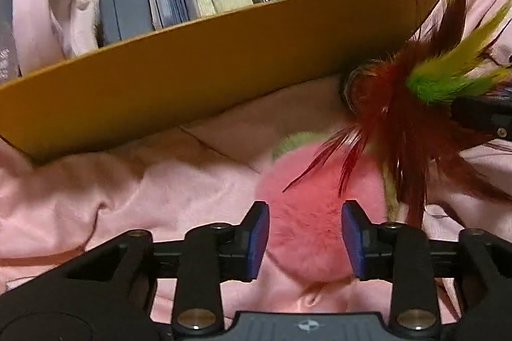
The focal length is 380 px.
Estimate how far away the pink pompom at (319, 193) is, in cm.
23.0
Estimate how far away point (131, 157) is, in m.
0.219
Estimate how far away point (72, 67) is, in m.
0.138
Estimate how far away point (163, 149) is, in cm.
22.9
